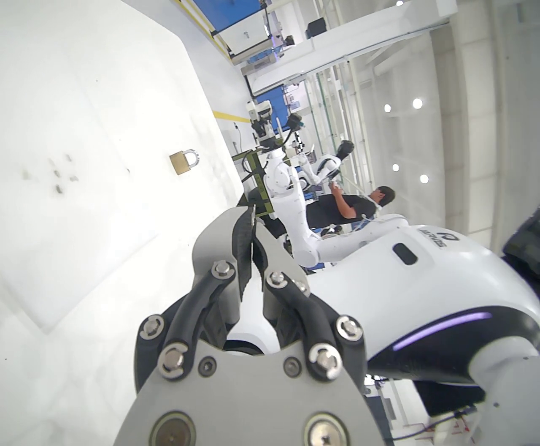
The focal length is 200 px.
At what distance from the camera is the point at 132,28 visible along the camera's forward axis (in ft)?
1.35

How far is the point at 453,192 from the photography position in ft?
11.82

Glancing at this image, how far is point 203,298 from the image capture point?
79 millimetres

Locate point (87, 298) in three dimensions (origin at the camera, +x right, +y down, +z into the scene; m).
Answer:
(-0.187, 0.082, 0.214)

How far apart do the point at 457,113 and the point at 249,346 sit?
4.66 meters

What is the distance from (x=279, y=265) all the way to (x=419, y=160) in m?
5.54

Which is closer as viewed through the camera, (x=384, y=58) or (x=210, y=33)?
(x=210, y=33)

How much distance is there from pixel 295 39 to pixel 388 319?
19.803 ft

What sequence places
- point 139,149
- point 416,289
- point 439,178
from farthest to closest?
1. point 439,178
2. point 139,149
3. point 416,289

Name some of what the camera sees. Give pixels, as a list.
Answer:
- key (253, 210)

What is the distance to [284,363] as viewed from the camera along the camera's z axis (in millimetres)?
60

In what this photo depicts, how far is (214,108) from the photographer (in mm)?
2789

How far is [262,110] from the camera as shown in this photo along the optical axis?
0.59 m

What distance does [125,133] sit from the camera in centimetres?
33.4

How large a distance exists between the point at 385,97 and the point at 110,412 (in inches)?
240.11

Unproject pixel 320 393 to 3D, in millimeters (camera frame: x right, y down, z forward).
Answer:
(18, 46, 53)

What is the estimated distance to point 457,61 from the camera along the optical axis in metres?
2.65

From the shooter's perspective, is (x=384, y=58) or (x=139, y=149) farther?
(x=384, y=58)
